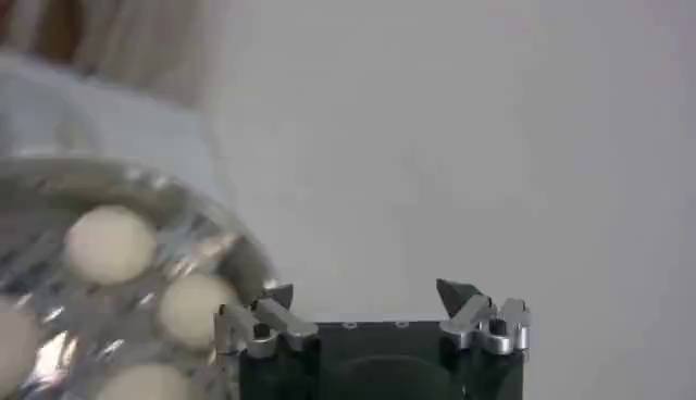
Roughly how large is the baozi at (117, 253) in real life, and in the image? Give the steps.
True size ≈ 7.3 cm
Edge pixels: (81, 217), (138, 274)
Size in the image = √((138 − 81)² + (274 − 217)²) = 81 px
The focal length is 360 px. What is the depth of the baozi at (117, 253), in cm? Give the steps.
Distance = focal length × true size ÷ size in the image = 360 × 7.3 ÷ 81 = 32.4 cm
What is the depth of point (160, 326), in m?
0.34
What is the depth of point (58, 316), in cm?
29.2
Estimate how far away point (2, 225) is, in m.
0.31
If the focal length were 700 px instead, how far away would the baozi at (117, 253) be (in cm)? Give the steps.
Distance = focal length × true size ÷ size in the image = 700 × 7.3 ÷ 81 = 63.1 cm
